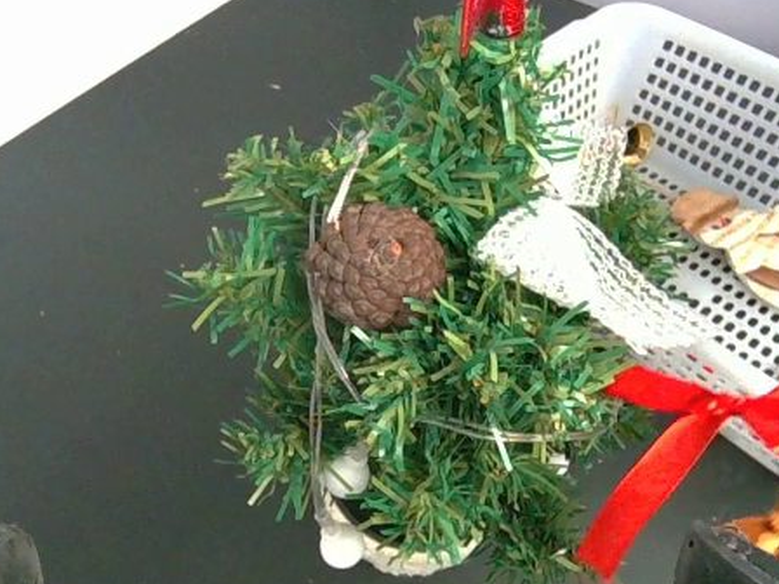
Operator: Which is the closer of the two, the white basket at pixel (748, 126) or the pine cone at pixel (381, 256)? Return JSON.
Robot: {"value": "pine cone"}
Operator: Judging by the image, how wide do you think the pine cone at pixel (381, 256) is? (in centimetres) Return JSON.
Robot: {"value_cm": 3.7}
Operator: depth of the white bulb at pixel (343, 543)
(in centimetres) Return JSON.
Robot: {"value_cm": 23.3}
